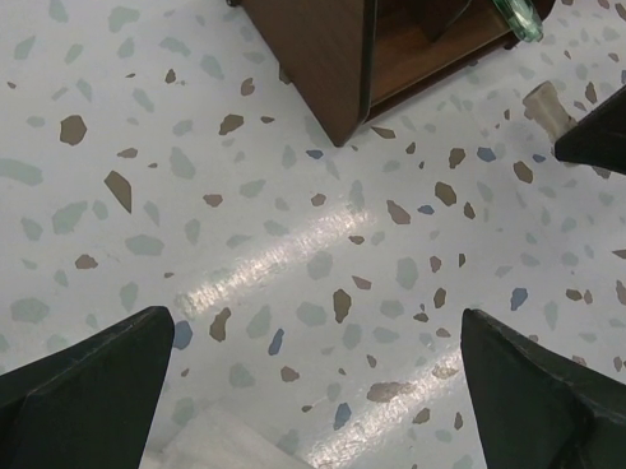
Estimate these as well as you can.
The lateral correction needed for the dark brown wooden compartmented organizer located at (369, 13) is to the right.
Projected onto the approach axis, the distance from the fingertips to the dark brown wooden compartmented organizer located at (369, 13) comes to 0.16 m.
